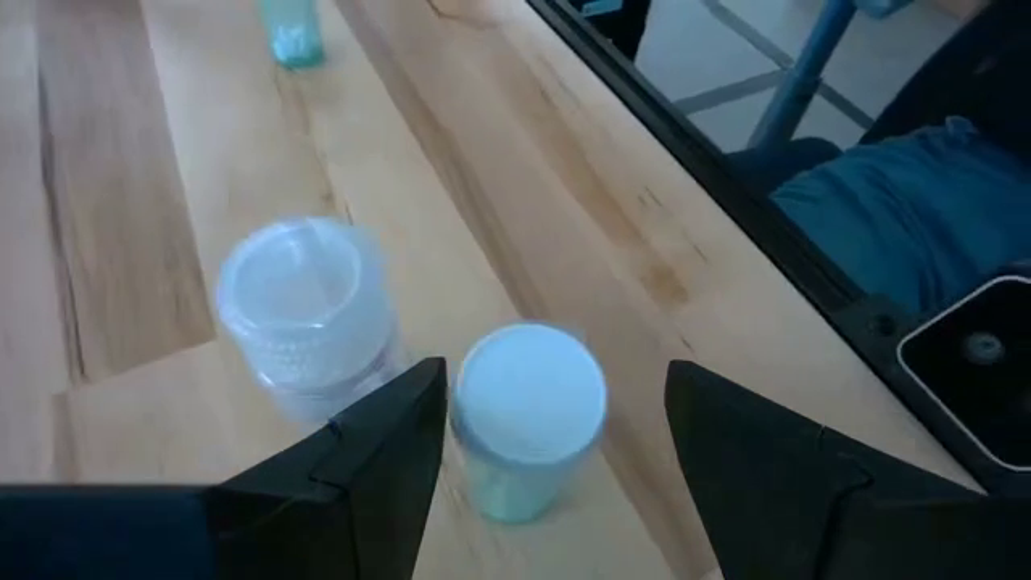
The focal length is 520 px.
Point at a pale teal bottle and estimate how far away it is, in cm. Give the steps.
Location: (287, 33)
Edge pixels: (267, 36), (318, 27)
Size in the image = sqrt((318 - 267)^2 + (36 - 27)^2) = 52 px
Actual size ≈ 2.2 cm
Distance from the camera = focal length * actual size / size in the image = 520 * 2.2 / 52 = 22.0 cm
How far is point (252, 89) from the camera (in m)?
0.222
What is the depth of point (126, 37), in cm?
23.6
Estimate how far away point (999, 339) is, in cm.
13.1
